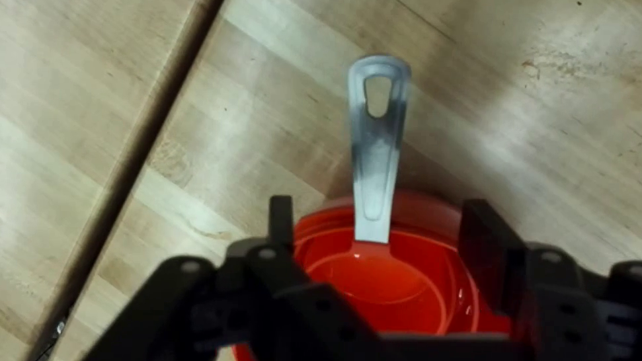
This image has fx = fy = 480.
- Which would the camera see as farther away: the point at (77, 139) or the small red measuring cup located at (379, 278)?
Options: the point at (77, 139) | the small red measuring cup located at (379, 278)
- the point at (77, 139)
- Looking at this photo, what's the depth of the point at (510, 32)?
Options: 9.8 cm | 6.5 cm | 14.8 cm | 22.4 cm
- 22.4 cm
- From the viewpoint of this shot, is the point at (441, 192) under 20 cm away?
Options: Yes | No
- No
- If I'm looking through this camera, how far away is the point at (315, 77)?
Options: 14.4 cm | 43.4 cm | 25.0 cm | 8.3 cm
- 25.0 cm
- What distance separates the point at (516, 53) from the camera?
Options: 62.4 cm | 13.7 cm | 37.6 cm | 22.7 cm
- 22.7 cm
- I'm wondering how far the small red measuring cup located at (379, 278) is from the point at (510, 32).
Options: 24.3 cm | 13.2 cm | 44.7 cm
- 13.2 cm
